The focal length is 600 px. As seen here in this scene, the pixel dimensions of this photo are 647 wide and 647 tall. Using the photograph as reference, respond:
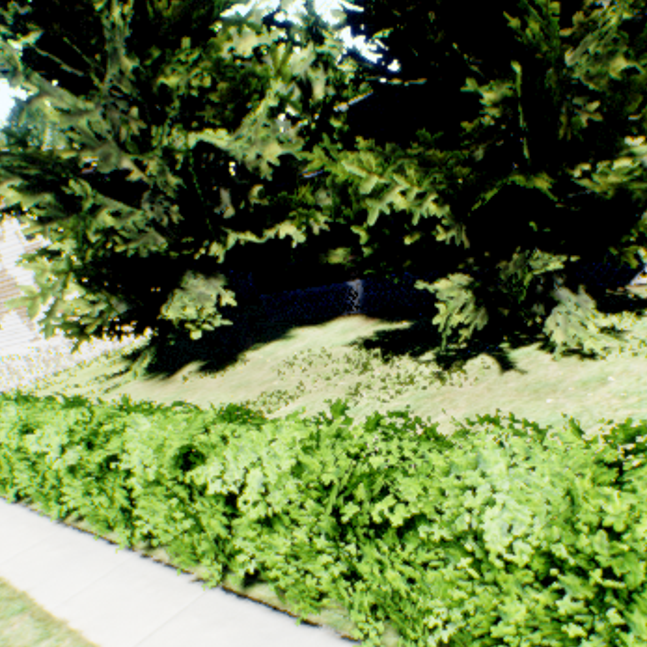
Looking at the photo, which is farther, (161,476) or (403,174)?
(403,174)

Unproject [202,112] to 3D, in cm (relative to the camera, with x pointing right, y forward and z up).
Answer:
(-286, 1594, 500)

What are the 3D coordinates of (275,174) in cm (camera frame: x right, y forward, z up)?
(-124, 1773, 402)

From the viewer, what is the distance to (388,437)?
16.2 feet

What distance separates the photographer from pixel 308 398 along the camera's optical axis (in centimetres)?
1232

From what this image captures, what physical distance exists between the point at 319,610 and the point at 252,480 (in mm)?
1436

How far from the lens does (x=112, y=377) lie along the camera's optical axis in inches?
836

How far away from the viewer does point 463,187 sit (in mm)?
9933

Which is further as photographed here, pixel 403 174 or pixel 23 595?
pixel 403 174

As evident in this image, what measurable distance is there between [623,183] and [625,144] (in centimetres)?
64

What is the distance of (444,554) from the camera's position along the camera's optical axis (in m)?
3.77

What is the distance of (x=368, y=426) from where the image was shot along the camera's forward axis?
506cm

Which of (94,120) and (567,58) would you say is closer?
(567,58)

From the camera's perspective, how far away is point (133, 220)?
16.9m

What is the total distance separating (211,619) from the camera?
224 inches

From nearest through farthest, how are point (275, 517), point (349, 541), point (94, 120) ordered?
point (349, 541)
point (275, 517)
point (94, 120)

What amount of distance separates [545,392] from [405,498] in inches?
235

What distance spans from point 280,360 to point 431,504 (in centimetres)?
1297

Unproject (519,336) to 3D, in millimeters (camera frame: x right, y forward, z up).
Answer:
(4107, 12138, -325)

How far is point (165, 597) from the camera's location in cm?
637

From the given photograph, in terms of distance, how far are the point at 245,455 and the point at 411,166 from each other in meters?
6.14

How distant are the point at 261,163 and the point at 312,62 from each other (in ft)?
10.7

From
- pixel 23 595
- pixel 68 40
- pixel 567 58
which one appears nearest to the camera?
pixel 23 595
